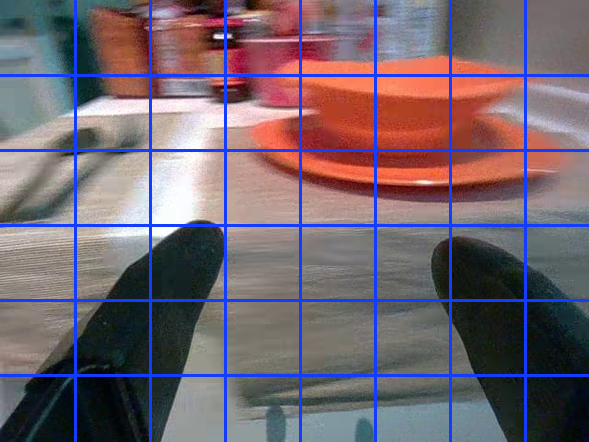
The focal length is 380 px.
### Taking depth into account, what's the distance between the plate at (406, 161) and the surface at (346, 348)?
around 13.7 centimetres

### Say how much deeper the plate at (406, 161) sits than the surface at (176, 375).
around 18.9 centimetres

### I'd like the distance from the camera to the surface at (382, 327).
around 24.7 centimetres

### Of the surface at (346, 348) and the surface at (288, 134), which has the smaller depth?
the surface at (346, 348)

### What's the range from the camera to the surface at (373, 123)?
around 24.3 centimetres

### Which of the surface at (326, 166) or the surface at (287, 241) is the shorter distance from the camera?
the surface at (287, 241)

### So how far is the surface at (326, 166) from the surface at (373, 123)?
around 4.1 centimetres

